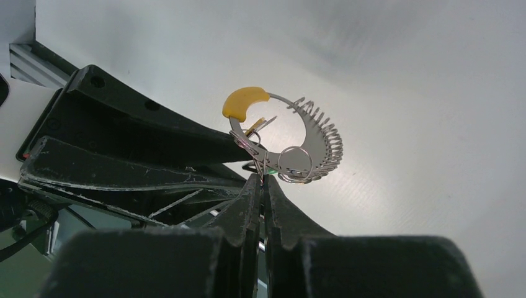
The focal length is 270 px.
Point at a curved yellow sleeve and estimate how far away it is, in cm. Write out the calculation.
Pixel: (249, 95)
Edges: (226, 117), (260, 87)
Size in pixels = sqrt((260 - 226)^2 + (117 - 87)^2) = 45 px
Real size ≈ 3.3 cm
Distance from the camera = focal length * real size / size in pixels = 270 * 3.3 / 45 = 19.8 cm
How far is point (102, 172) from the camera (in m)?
0.15
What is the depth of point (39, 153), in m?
0.13
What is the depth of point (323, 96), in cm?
33.4
